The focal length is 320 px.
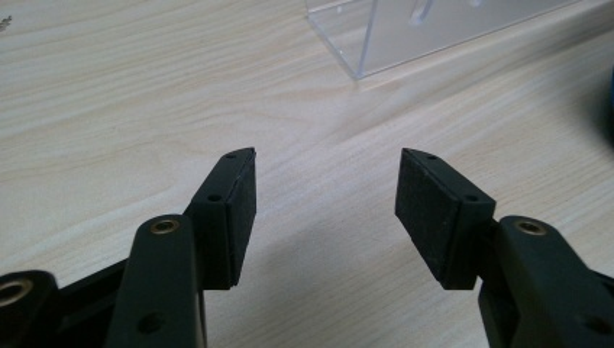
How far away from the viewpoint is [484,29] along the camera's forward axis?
0.19 m

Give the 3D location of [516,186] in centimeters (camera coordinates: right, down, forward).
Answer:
(9.8, 0.6, 14.6)

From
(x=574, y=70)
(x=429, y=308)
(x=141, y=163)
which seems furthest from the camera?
(x=574, y=70)

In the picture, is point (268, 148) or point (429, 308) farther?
point (268, 148)

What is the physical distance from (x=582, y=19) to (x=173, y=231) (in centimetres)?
27.8

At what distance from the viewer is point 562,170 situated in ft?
0.49

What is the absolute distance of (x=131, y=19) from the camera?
20.0 cm

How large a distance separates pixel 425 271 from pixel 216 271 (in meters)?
0.09

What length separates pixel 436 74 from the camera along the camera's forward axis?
0.591 feet

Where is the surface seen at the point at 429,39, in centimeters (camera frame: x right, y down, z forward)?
(7.1, -7.9, 18.3)

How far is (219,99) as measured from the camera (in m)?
0.17

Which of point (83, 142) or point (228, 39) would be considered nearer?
point (83, 142)

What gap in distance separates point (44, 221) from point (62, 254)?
2.0 centimetres

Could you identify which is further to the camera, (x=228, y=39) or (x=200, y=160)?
(x=228, y=39)

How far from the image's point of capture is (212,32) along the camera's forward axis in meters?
0.20

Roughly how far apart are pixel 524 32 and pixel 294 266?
0.21 m

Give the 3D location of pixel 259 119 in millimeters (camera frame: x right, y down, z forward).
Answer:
(-24, -28, 162)

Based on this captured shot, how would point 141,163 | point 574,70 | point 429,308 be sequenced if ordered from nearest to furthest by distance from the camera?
point 429,308, point 141,163, point 574,70

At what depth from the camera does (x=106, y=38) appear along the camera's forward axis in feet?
0.63

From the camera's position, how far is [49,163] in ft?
0.48

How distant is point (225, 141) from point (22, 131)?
0.10 metres

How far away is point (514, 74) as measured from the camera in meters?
0.18

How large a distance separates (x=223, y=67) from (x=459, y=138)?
13.4 centimetres
